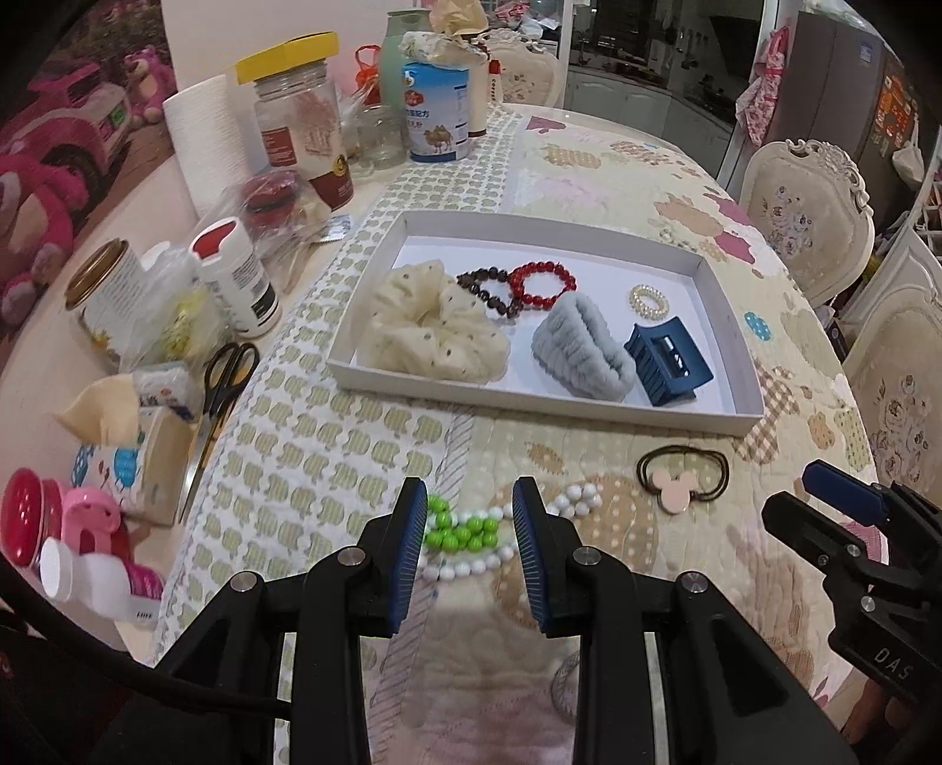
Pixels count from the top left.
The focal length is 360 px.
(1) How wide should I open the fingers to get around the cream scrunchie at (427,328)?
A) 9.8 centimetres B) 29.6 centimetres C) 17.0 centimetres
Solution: A)
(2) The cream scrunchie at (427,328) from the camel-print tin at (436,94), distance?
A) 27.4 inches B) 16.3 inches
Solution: B)
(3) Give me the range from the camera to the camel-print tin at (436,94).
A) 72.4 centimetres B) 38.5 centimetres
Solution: B)
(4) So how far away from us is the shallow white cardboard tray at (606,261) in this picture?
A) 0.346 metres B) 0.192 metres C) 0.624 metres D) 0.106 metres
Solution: A)
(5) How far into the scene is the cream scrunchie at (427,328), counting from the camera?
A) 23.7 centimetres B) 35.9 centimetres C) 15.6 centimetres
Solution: A)
